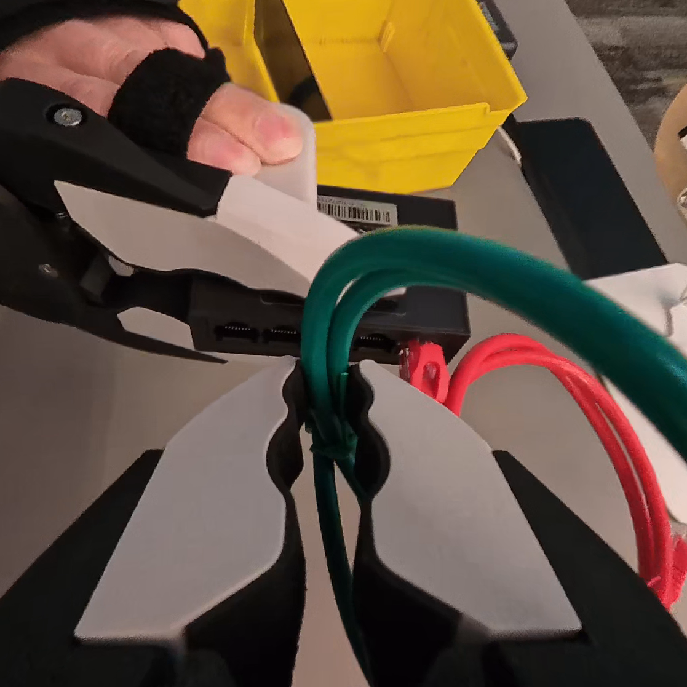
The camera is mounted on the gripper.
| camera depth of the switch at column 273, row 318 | 14.4 centimetres. |
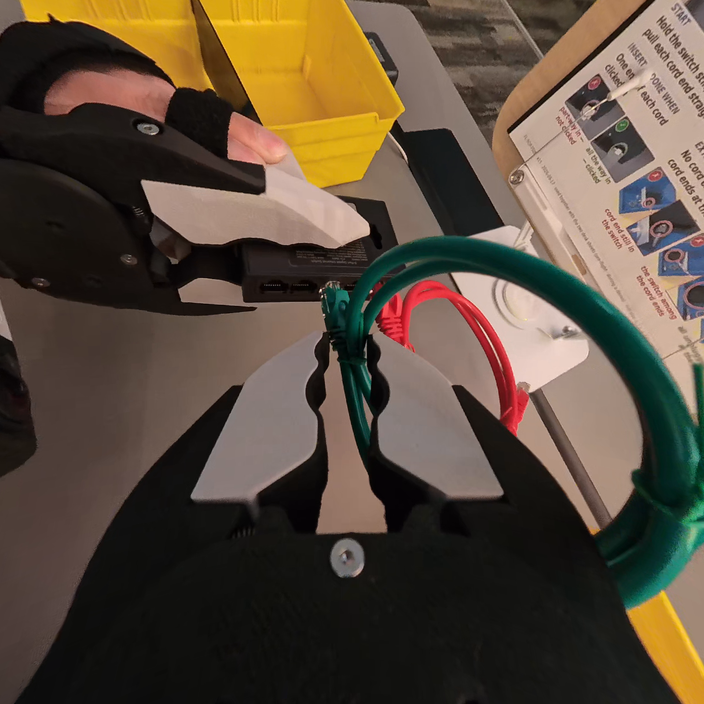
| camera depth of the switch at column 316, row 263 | 13.9 centimetres. |
